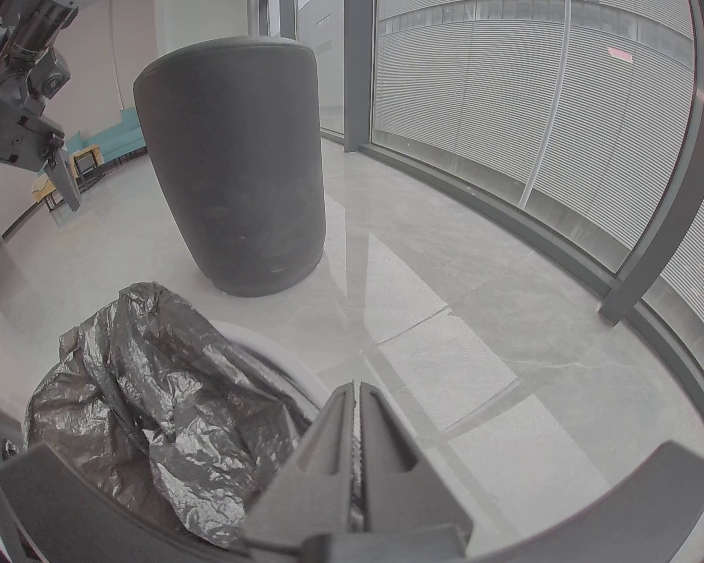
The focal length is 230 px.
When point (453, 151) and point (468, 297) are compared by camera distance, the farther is point (453, 151).
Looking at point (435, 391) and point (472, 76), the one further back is point (472, 76).
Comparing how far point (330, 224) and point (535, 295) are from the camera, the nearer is point (535, 295).
